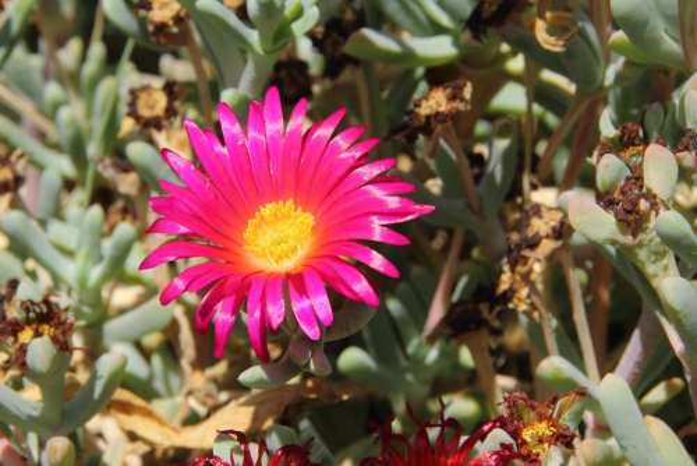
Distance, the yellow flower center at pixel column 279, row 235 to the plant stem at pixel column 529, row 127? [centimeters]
5.3 cm

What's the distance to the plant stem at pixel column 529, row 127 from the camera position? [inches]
12.6 in

